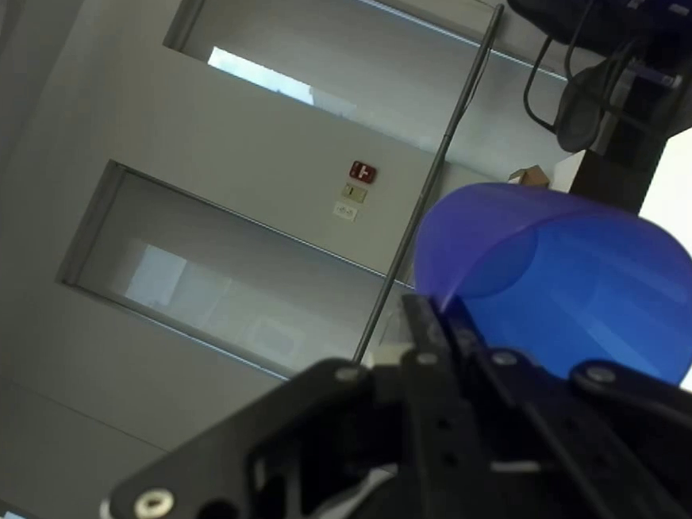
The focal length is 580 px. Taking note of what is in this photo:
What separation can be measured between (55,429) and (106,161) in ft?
4.460

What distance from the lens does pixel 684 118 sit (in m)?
2.500

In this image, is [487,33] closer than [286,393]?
No

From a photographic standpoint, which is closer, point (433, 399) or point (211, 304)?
point (433, 399)

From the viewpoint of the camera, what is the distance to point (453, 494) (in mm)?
80

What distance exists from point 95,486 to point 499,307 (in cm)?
308.2

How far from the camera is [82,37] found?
2.924m

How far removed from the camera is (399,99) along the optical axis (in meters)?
2.885

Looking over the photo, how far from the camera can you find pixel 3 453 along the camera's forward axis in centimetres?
282.4

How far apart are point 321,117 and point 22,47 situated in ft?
4.752

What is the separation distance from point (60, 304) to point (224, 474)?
3.114 metres

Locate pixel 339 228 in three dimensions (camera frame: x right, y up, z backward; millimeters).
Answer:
(-35, 149, -2829)

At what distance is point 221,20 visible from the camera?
2.953m

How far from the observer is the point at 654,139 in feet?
8.218

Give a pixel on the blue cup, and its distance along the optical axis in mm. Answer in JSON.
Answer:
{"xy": [574, 281], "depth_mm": 206}

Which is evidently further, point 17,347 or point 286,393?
point 17,347

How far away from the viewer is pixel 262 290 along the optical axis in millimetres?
2873

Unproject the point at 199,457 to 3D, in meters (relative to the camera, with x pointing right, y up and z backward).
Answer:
(-0.024, -0.033, -0.095)
